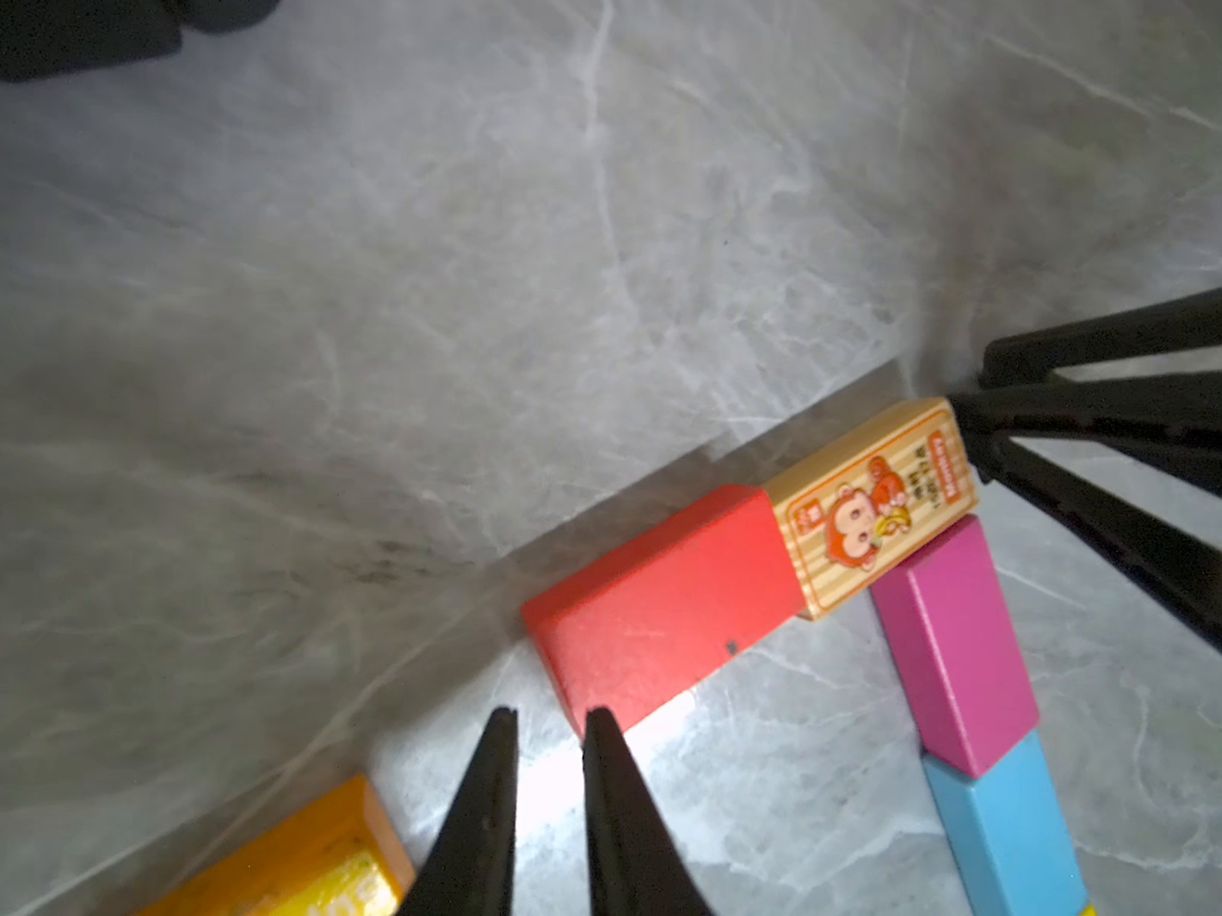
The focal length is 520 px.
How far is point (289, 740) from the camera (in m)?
0.10
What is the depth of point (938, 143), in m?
0.15
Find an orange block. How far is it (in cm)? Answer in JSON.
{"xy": [299, 856], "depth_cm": 9.3}
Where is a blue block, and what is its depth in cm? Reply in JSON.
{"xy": [1004, 825], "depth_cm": 14.2}
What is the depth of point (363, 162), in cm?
10.8
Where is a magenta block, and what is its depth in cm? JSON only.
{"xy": [954, 640], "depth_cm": 13.5}
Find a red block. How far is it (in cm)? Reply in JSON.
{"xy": [661, 609], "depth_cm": 11.2}
